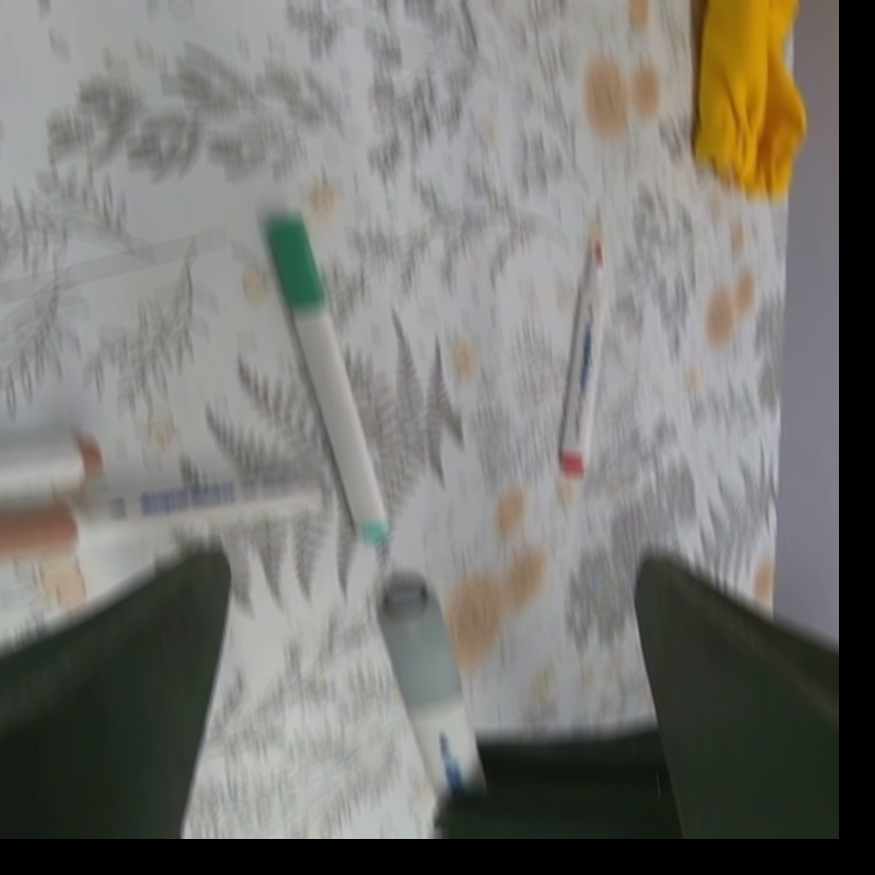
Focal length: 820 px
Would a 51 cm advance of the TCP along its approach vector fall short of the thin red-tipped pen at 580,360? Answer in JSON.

{"value": false}

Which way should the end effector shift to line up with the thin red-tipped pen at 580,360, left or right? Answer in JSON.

{"value": "right"}

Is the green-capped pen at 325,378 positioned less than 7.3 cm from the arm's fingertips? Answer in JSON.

{"value": false}

